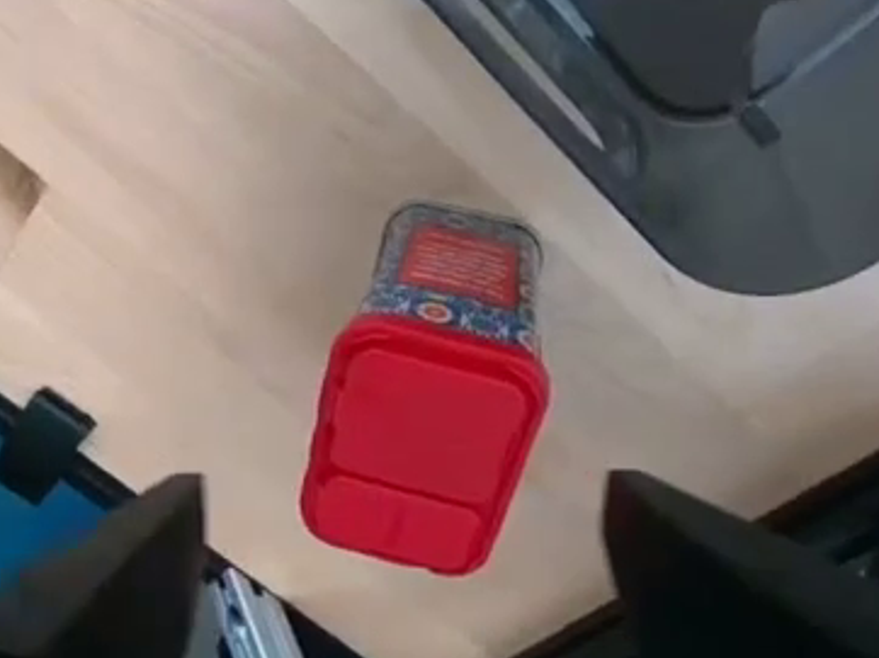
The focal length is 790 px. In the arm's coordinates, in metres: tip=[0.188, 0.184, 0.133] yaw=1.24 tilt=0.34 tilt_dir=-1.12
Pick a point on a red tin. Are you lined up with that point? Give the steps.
Red tin: at (421, 421)
Going straight down, the gripper lands at: (491, 169)
Error right in the picture ~ -0.005 m
Error up in the picture ~ -0.028 m
Picture right, in the arm's axes = (cos(yaw), sin(yaw)) = (cos(1.24), sin(1.24)) = (0.325, 0.946)
Picture up, in the arm's axes = (-sin(yaw), cos(yaw)) = (-0.946, 0.325)
Move = error right * picture right + error up * picture up = -0.005 * (0.325, 0.946) + (-0.028) * (-0.946, 0.325) = (0.025, -0.014) m
New position = tip + move = (0.188, 0.184) + (0.025, -0.014) = (0.213, 0.170) m
Length of the move = sqrt(0.025**2 + (-0.014)**2) = 0.029 m
Lined up (within 0.02 m)? 0.029 >= 0.02, so no
